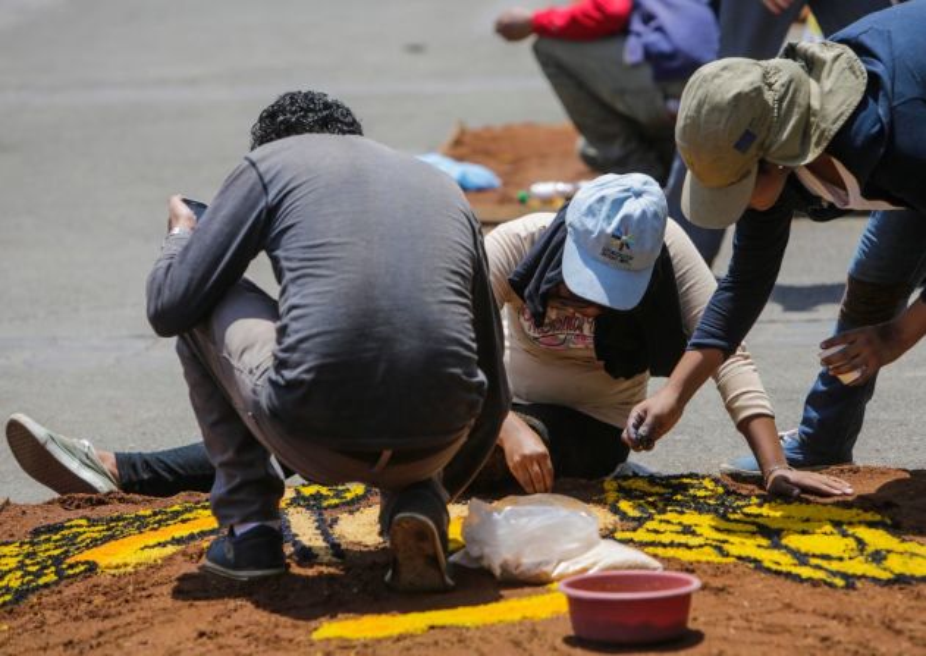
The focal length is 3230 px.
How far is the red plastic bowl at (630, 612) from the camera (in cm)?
641.0
